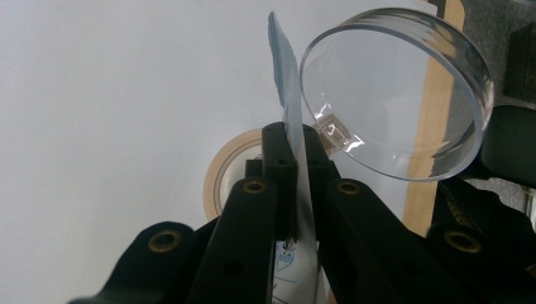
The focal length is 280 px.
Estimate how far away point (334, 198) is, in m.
0.074
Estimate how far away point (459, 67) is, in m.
0.081
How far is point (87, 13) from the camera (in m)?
0.254
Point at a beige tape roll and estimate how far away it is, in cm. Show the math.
Pixel: (240, 145)
Edge pixels: (204, 206), (251, 130)
Size in pixels = √((251 − 204)² + (206 − 130)²) = 89 px
True size ≈ 5.3 cm
Depth = focal length × true size / size in pixels = 280 × 5.3 / 89 = 16.7 cm
